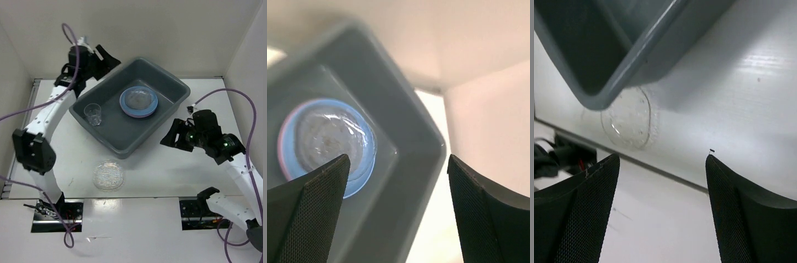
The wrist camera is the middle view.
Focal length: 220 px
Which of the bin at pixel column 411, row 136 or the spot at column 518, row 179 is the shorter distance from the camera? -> bin at pixel column 411, row 136
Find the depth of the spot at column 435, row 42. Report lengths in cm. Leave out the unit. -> 53.1
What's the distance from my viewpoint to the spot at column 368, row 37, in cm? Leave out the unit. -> 41.5
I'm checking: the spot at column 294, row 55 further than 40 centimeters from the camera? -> No
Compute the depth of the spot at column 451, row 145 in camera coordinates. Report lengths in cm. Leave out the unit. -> 85.1
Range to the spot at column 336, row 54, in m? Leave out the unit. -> 0.458
